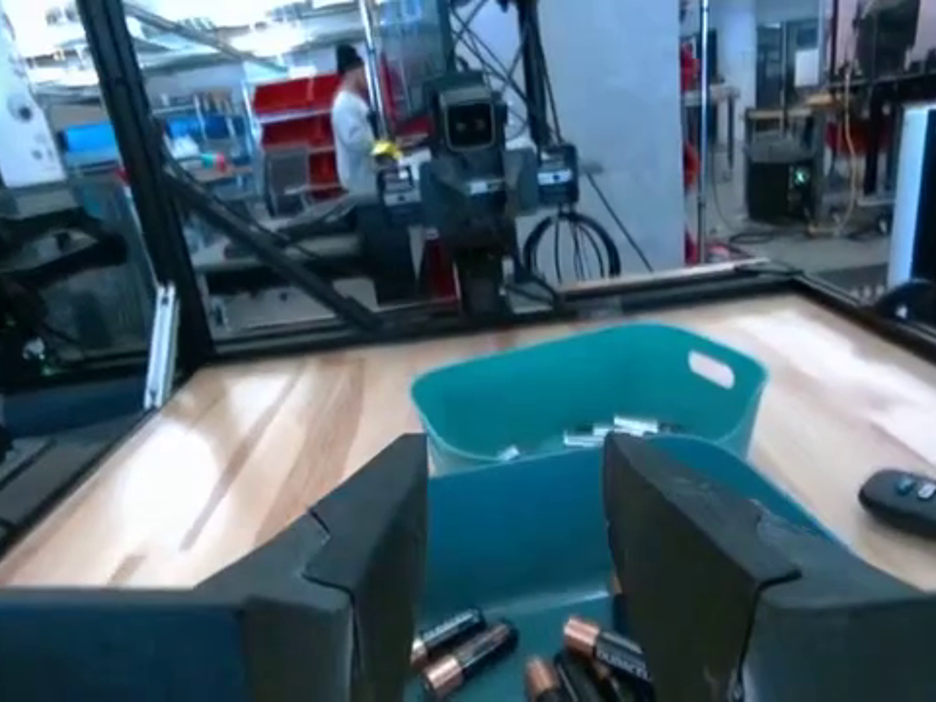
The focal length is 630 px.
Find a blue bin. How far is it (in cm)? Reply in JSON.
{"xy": [652, 371], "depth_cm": 46.3}
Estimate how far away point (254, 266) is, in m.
1.12
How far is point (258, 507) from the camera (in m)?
0.46
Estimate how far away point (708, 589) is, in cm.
6.8
